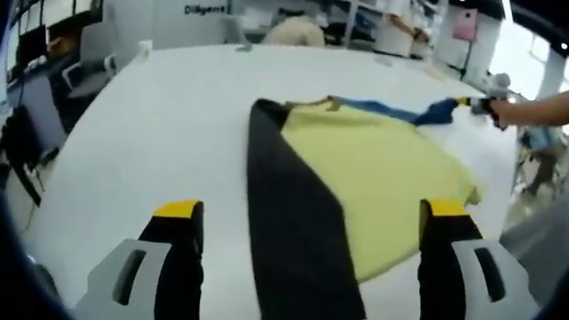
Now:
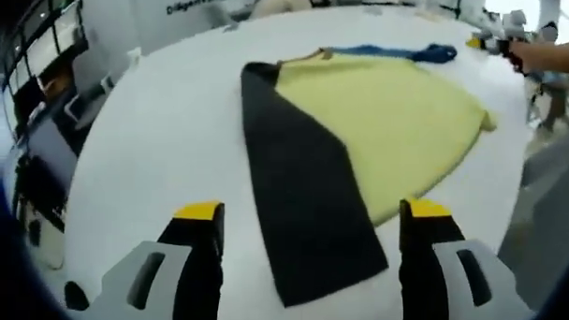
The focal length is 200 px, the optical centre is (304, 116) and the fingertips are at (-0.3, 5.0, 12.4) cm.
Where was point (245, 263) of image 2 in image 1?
[236, 293]
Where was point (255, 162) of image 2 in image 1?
[254, 204]
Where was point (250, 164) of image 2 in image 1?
[248, 203]
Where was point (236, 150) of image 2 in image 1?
[234, 183]
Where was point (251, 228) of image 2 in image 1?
[244, 262]
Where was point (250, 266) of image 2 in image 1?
[239, 297]
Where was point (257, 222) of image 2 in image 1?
[250, 260]
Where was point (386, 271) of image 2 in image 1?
out of view
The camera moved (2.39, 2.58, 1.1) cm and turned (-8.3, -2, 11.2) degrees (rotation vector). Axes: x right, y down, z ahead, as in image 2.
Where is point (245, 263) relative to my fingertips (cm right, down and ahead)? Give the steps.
In image 1: (236, 293)
Lens distortion: too large to triangulate
Estimated depth ≈ 13.9 cm
Right of the camera ≈ -5.3 cm
Down from the camera ≈ 13.3 cm
From the fingertips = (right, down, depth) − fingertips = (-5.3, 13.3, 13.9) − (-0.3, 5.0, 12.4) = (-5.0, 8.3, 1.5) cm
Between the fingers? no
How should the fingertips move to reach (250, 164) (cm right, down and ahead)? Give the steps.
In image 1: (248, 203)
Lens distortion: small
Corrected for the turn = (248, 203) rotated by (8.3, 2, -11.2) degrees = (272, 178)
Shift in x = 272 − 250 = 22 px
Pixels from centre = 272 − 304 = -32 px
Depth = (focal length × move right − pixels from centre × move ahead) ÷ shift = (200 × 2.39 − (-32) × 1.1) ÷ 22 = (478 − (-35.2)) ÷ 22 = 513.2 ÷ 22 = 23.3 cm
Right of the camera ≈ -6.6 cm
Down from the camera ≈ 5.9 cm
From the fingertips = (right, down, depth) − fingertips = (-6.6, 5.9, 23.3) − (-0.3, 5.0, 12.4) = (-6.3, 0.9, 10.9) cm
Between the fingers? no
